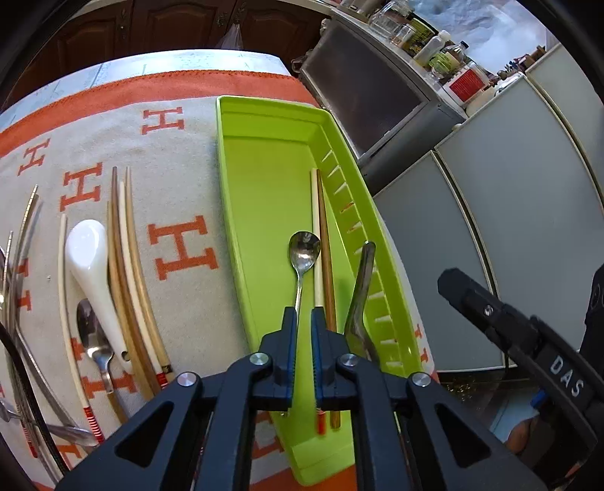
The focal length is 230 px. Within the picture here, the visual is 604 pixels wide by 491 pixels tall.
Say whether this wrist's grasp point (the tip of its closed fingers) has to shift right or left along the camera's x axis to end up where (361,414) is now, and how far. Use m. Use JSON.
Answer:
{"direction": "right", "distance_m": 0.018}

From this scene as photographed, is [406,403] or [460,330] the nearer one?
[406,403]

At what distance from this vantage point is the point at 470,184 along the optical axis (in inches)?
15.79

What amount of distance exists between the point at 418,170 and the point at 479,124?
21.4 centimetres

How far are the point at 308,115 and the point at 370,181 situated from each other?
1.754 feet

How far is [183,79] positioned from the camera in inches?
8.41

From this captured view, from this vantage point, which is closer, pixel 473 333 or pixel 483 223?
pixel 483 223

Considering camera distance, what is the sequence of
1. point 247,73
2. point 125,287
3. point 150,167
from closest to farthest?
point 125,287
point 150,167
point 247,73

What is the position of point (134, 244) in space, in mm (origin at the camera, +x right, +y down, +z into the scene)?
(-123, -9, 140)

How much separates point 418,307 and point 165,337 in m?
0.620

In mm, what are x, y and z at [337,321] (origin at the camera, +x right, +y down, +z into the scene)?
(31, 54, 188)

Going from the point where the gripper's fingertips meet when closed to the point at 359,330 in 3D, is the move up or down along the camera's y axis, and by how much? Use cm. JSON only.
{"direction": "down", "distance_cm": 2.2}

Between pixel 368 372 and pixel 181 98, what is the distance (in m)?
0.311

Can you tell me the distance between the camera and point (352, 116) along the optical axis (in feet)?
2.078

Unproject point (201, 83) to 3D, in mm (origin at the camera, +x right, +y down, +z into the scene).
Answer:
(-130, -228, 222)

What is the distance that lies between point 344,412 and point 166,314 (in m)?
0.159

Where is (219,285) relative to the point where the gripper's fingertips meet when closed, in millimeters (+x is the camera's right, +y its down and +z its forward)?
(-58, -14, 31)

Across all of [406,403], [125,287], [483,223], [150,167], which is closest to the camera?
[406,403]

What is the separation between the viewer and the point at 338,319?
189 millimetres

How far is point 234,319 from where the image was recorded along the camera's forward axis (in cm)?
15.8

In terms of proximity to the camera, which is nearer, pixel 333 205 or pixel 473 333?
pixel 333 205

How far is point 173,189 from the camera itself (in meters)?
0.168

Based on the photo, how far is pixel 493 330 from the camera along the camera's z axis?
0.084m

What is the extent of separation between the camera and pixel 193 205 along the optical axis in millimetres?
172

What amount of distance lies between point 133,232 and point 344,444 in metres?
0.238

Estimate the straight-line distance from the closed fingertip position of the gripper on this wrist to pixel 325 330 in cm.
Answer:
3.3

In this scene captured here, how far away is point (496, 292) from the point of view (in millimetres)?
376
